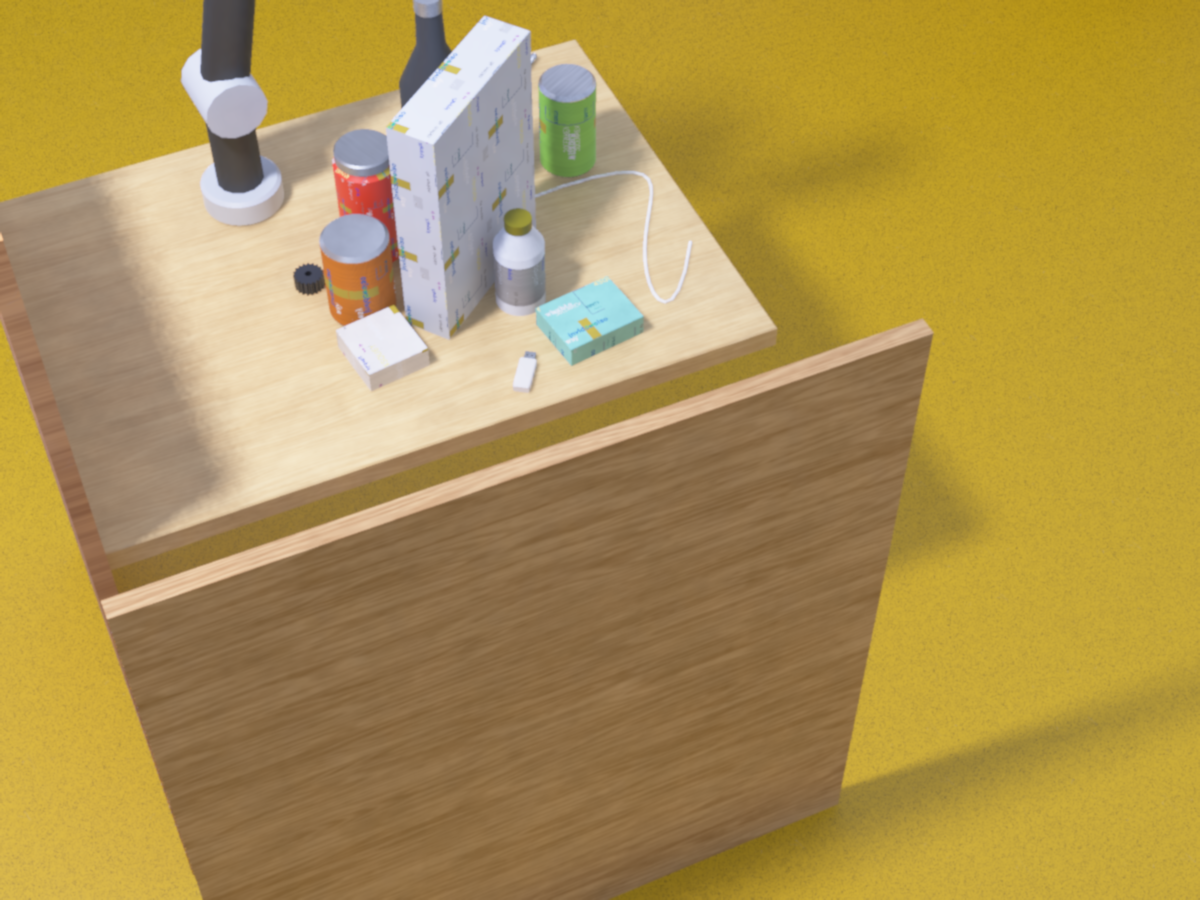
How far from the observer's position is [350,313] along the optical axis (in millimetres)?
2068

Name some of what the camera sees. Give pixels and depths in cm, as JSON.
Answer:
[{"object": "USB stick", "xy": [525, 372], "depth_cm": 204.1}]

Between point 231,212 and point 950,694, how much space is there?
3.725ft

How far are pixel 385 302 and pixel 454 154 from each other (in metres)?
0.224

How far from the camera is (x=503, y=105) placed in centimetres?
198.4

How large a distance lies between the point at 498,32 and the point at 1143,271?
1.472m

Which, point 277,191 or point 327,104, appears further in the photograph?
point 327,104

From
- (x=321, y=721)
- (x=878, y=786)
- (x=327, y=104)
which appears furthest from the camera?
(x=327, y=104)

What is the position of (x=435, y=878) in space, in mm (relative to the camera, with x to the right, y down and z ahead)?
(-183, 477, 2135)

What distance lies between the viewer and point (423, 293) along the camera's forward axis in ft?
6.708

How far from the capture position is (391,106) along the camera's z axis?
7.639ft

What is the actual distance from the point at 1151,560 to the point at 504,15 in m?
1.547

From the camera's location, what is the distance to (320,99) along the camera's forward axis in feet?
10.912

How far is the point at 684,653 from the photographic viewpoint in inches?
79.04

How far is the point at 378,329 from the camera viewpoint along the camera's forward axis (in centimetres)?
205.4

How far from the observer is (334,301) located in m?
2.067

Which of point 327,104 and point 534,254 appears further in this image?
point 327,104

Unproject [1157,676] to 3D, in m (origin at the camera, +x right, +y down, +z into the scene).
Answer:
(0.750, 0.305, 2.579)
